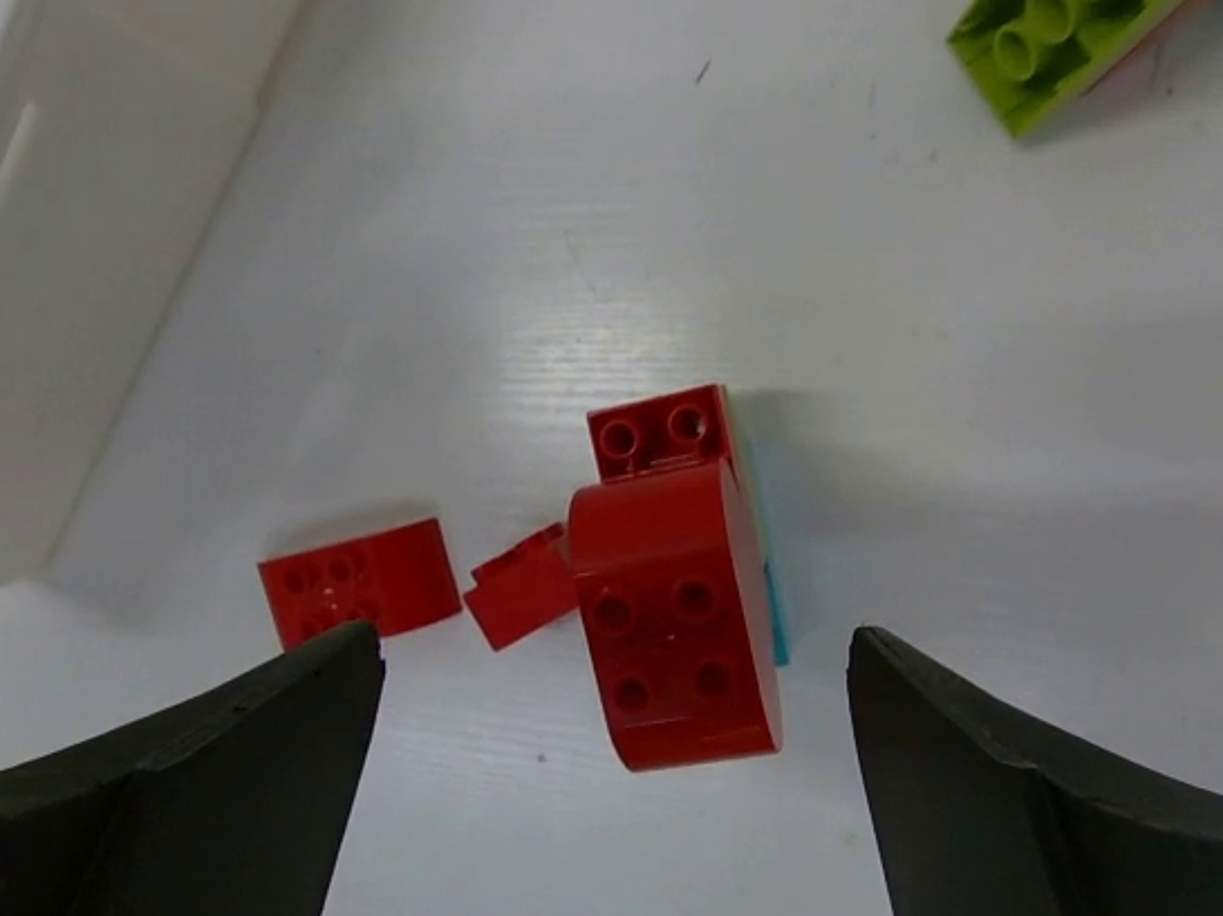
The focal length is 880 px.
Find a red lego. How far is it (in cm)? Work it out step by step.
Location: (661, 547)
Edge pixels: (648, 478), (707, 759)
Size in the image = √((707 - 648)² + (759 - 478)²) = 287 px
Real size ≈ 5.8 cm
Distance = focal length × real size / size in the image = 880 × 5.8 / 287 = 17.8 cm
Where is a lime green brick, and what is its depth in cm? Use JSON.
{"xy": [1035, 54], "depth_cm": 19.7}
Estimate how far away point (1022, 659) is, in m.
0.25
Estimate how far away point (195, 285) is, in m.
0.28
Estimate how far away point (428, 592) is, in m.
0.27
